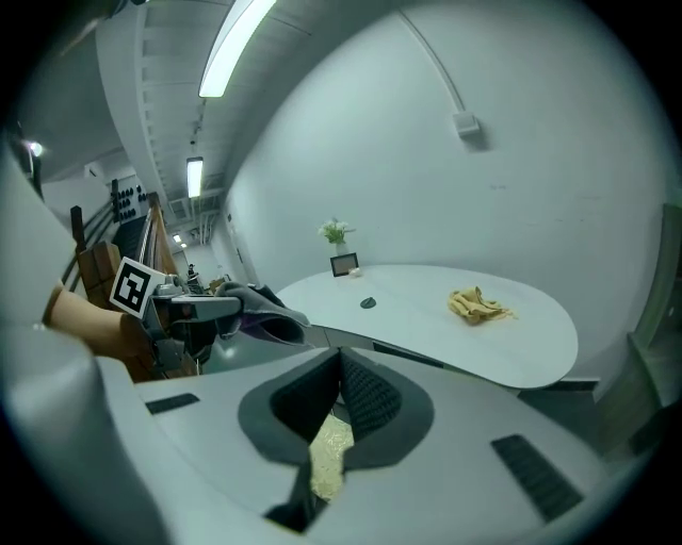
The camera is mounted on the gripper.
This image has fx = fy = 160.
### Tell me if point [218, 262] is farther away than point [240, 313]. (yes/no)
yes

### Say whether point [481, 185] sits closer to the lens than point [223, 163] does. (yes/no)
yes

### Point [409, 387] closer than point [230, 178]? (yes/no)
yes

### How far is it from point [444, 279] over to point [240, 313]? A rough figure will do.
about 66cm

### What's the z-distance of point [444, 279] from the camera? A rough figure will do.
about 57cm

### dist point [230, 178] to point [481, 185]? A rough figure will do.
about 305cm

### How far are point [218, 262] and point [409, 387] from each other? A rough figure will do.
about 597cm

